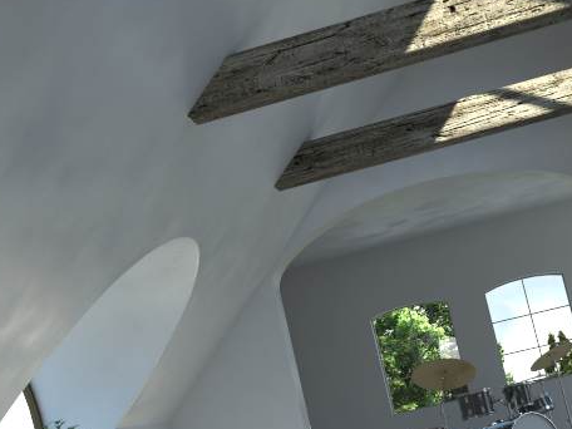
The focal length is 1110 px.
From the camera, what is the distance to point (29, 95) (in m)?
3.98

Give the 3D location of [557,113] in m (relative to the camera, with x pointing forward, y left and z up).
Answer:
(7.04, -1.70, 0.63)

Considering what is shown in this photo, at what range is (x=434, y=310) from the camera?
13392 millimetres

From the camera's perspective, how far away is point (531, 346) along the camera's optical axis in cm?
1311

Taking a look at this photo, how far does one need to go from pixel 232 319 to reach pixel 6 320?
3553 millimetres

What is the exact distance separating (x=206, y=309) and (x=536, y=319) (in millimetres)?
6639

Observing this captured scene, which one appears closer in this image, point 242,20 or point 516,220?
point 242,20

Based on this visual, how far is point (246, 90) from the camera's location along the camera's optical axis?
5285 millimetres

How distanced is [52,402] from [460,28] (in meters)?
3.89

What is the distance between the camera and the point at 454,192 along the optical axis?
36.1ft

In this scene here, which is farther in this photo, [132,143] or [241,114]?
[241,114]

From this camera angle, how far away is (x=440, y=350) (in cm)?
1331

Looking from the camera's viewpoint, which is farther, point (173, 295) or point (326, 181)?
point (326, 181)

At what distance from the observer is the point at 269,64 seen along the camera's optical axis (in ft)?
17.3

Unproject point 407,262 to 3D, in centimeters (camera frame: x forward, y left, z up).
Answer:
(1344, -146, -59)

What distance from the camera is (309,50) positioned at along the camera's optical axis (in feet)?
17.2

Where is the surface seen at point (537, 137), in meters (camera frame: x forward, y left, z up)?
(8.21, -1.84, 0.56)

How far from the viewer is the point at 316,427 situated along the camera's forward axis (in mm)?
13365

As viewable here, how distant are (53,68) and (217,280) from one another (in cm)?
351

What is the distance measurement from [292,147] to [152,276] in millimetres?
1214

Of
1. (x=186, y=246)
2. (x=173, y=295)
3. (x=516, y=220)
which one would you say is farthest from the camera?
(x=516, y=220)

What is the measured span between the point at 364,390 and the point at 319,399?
56cm

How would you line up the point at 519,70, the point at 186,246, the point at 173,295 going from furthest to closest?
the point at 519,70
the point at 173,295
the point at 186,246
